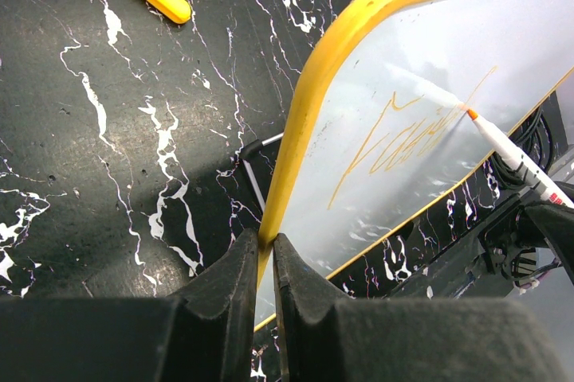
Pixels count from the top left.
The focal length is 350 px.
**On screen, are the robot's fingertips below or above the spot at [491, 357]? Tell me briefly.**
The robot's fingertips appear above the spot at [491, 357] in the photo.

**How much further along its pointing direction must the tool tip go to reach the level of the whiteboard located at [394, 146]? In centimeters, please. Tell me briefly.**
3.0 cm forward.

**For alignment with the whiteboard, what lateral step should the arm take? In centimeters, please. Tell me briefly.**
Close to 5.7 cm to the right.

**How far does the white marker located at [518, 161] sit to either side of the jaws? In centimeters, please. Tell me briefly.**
My estimate is 14.0 cm to the right.

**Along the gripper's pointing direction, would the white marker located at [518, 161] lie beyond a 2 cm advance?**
Yep.

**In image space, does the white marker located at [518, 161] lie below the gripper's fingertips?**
Nope.

